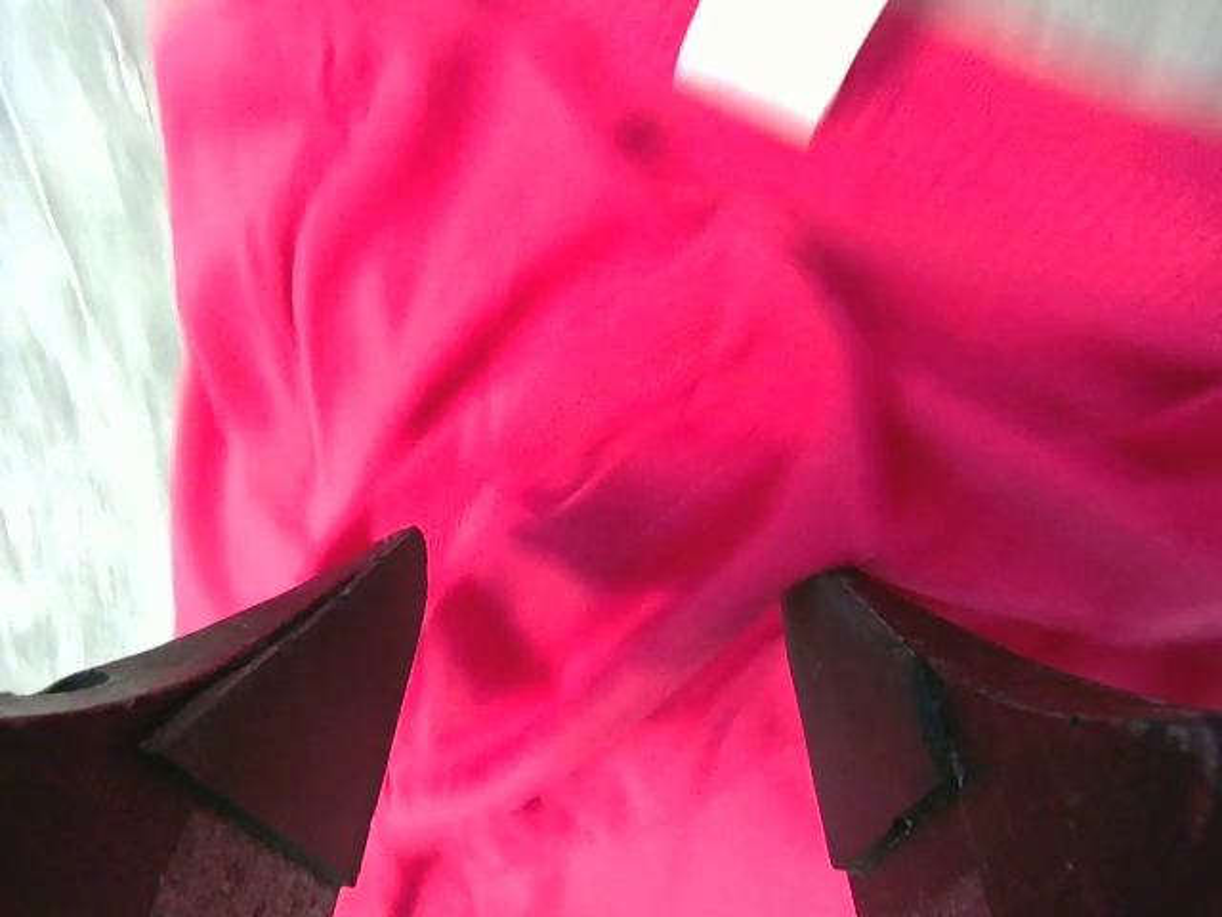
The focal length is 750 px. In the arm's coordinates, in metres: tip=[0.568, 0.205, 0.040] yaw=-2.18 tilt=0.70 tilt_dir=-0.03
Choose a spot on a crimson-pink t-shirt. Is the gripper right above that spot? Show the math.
Crimson-pink t-shirt: pixel (669, 363)
Going straight down, the gripper lands at: (599, 547)
Offset right in the image ≈ 0.014 m
Offset up in the image ≈ 0.038 m
Image right, in the arm's axes = (cos(yaw), sin(yaw)) = (cos(-2.18), sin(-2.18)) = (-0.572, -0.820)
Image up, in the arm's axes = (-sin(yaw), cos(yaw)) = (0.820, -0.572)
Move = offset right × image right + offset up × image up = 0.014 × (-0.572, -0.820) + 0.038 × (0.820, -0.572) = (0.023, -0.033) m
New position = tip + move = (0.568, 0.205) + (0.023, -0.033) = (0.591, 0.172) m
Distance to move = √(0.023² + (-0.033)²) = 0.040 m
Lined up (within 0.02 m)? 0.040 ≥ 0.02, so no
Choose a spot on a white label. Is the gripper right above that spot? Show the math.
White label: pixel (770, 58)
Going straight down, the gripper lands at: (599, 547)
Offset right in the image ≈ 0.029 m
Offset up in the image ≈ 0.086 m
Image right, in the arm's axes = (cos(yaw), sin(yaw)) = (cos(-2.18), sin(-2.18)) = (-0.572, -0.820)
Image up, in the arm's axes = (-sin(yaw), cos(yaw)) = (0.820, -0.572)
Move = offset right × image right + offset up × image up = 0.029 × (-0.572, -0.820) + 0.086 × (0.820, -0.572) = (0.054, -0.073) m
New position = tip + move = (0.568, 0.205) + (0.054, -0.073) = (0.622, 0.132) m
Distance to move = √(0.054² + (-0.073)²) = 0.091 m
Lined up (within 0.02 m)? 0.091 ≥ 0.02, so no
